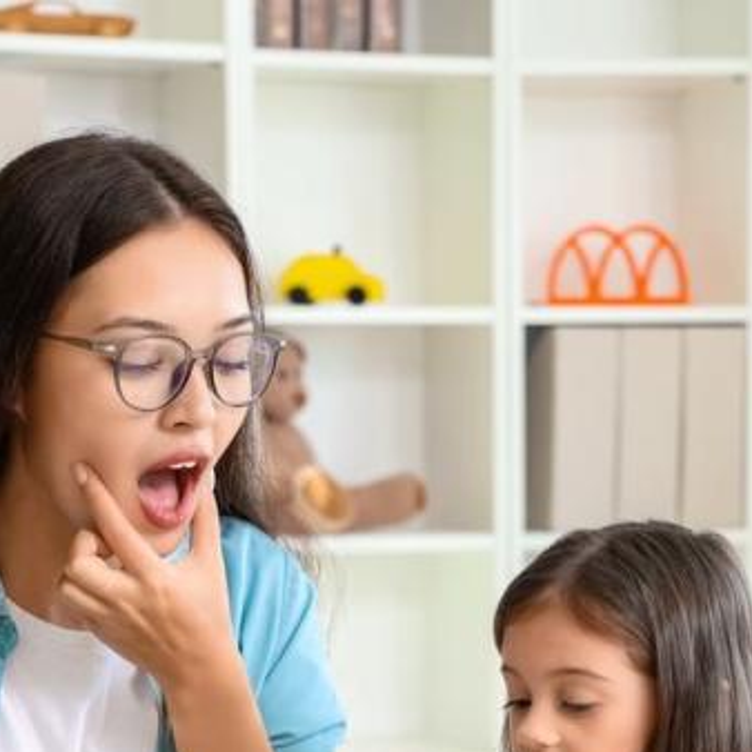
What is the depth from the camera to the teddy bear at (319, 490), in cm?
393.6
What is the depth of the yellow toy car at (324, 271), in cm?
389.6
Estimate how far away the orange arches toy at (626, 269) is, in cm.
418.8
